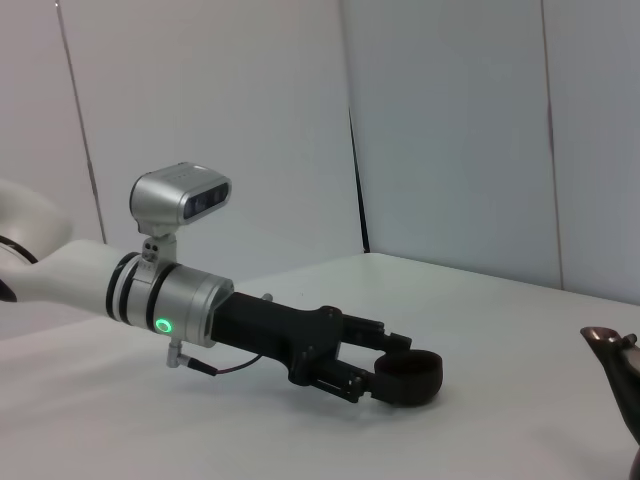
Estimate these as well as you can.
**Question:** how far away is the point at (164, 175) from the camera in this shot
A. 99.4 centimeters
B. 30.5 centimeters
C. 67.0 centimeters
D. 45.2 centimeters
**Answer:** D.

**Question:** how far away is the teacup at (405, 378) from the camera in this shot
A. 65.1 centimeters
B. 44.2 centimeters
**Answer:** B.

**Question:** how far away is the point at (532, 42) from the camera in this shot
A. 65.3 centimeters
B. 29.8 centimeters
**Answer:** A.

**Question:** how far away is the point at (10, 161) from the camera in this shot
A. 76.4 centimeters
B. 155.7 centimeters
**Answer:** A.

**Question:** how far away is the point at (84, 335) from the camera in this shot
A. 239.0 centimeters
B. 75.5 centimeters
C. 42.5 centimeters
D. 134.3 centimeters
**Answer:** B.

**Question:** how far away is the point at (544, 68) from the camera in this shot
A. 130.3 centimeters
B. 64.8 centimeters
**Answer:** B.

